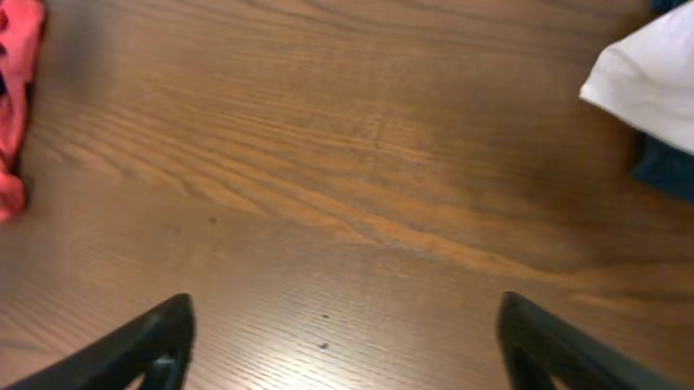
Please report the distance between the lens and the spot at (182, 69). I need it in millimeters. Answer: 391 millimeters
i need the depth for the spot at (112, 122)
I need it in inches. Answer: 15.5 inches
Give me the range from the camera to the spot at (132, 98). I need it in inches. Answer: 15.6 inches
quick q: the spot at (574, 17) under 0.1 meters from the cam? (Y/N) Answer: N
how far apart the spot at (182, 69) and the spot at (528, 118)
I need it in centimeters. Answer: 35.6 centimeters
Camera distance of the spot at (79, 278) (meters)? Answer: 0.350 meters
